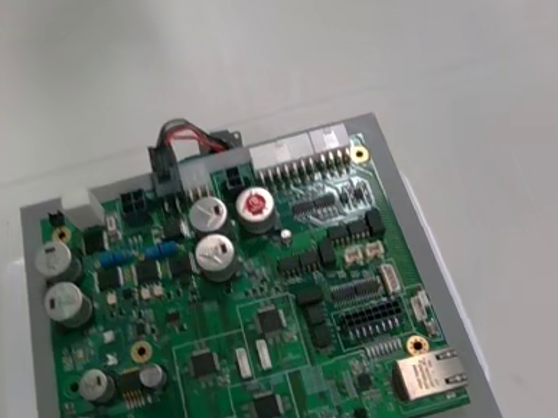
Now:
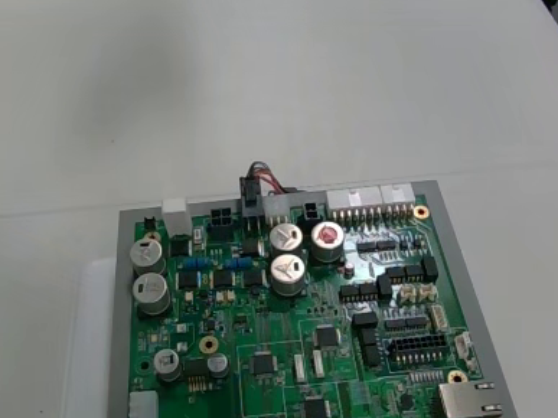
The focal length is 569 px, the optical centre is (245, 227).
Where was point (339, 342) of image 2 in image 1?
[284, 325]
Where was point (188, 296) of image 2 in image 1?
[111, 298]
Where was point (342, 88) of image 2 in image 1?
[267, 1]
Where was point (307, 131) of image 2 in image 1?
[236, 58]
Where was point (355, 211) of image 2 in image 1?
[284, 167]
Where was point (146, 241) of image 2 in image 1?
[51, 245]
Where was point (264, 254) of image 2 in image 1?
[190, 234]
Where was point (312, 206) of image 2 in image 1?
[234, 172]
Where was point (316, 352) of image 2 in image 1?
[260, 341]
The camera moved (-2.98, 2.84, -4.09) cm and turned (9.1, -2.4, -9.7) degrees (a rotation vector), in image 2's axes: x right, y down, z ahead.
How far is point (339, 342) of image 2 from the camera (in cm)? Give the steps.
Same point in image 1: (284, 325)
Lens distortion: small
Without the rotation = (284, 325) rotated by (-9.1, 2.4, 9.7) degrees = (284, 429)
Shift in y = 429 - 342 = 87 px
Pixels from centre = 429 - 227 = 202 px
Depth = (focal length × move down - pixels from centre × move ahead) / shift = (569 × 2.84 - 202 × (-4.09)) / 87 = (1615.96 - (-826.18)) / 87 = 2442.14 / 87 = 28.1 cm
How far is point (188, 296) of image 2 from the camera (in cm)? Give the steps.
Same point in image 1: (111, 298)
Lens distortion: small
Without the rotation = (111, 298) rotated by (-9.1, 2.4, 9.7) degrees = (114, 368)
Shift in x = 114 - 188 = -74 px
Pixels from centre = 114 - 245 = -131 px
Depth = (focal length × move right - pixels from centre × move ahead) / shift = (569 × (-2.98) - (-131) × (-4.09)) / (-74) = (-1695.62 - 535.79) / (-74) = -2231.41 / (-74) = 30.2 cm
